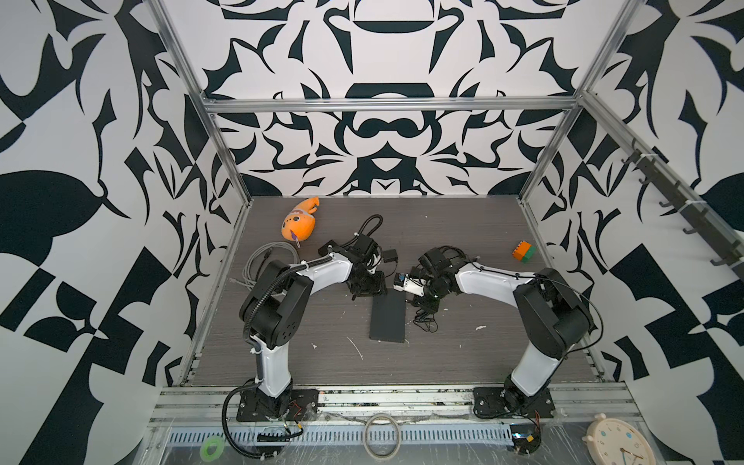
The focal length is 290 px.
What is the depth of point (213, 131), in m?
1.02
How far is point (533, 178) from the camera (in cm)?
119.2
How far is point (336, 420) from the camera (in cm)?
73.2
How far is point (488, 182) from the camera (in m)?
1.25
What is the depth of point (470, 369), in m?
0.81
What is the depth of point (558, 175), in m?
1.08
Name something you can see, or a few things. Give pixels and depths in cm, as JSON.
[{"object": "loose black cable", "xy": [269, 250], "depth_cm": 105.2}, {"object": "green tape roll", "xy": [215, 444], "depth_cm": 69.6}, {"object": "white analog clock", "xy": [612, 434], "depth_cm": 69.3}, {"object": "orange plush toy", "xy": [298, 225], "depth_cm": 103.7}, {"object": "beige cable ring", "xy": [376, 416], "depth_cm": 72.0}]
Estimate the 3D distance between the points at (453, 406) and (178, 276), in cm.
84.6
